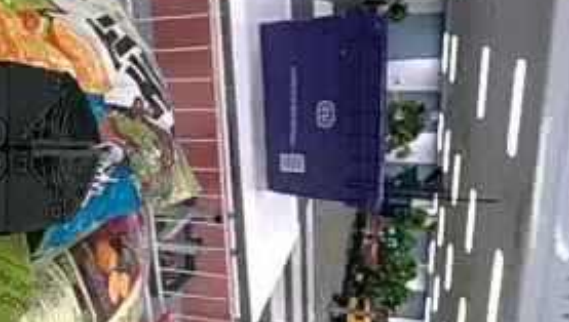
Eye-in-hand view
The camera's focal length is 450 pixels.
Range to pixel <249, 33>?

I'd say 1155 mm.

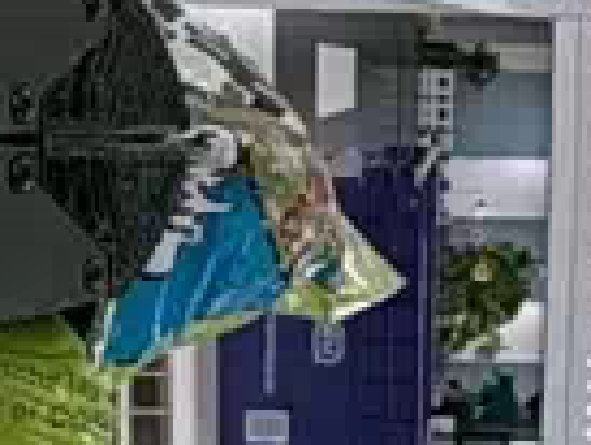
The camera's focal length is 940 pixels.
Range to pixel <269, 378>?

I'd say 1571 mm.

